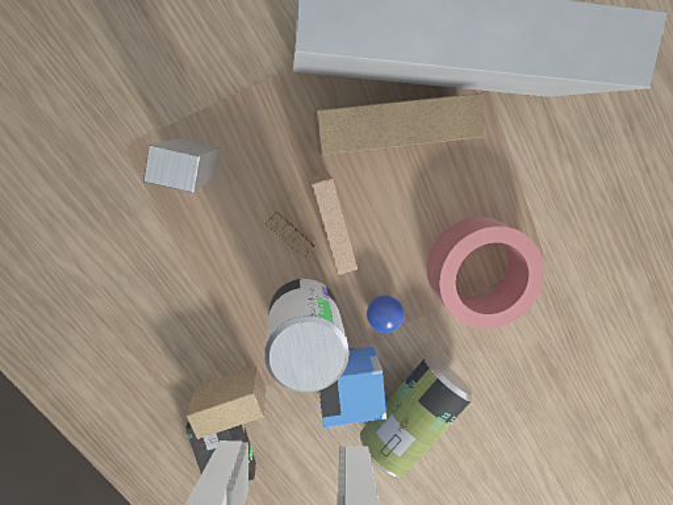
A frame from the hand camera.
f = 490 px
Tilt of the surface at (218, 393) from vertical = 0°
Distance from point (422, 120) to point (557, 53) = 11.9 cm
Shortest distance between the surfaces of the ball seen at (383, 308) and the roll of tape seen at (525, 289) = 3.8 cm
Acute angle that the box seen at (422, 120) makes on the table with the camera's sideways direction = 6°
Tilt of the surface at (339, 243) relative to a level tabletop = 0°
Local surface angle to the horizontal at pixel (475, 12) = 0°
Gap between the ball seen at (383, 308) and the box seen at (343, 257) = 5.2 cm
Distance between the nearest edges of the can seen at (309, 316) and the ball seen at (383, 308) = 2.9 cm
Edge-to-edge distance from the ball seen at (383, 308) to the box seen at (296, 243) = 8.4 cm
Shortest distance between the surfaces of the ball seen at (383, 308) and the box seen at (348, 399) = 2.8 cm
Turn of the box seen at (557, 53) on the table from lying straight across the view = 5°
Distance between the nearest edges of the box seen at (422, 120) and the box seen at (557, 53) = 0.7 cm
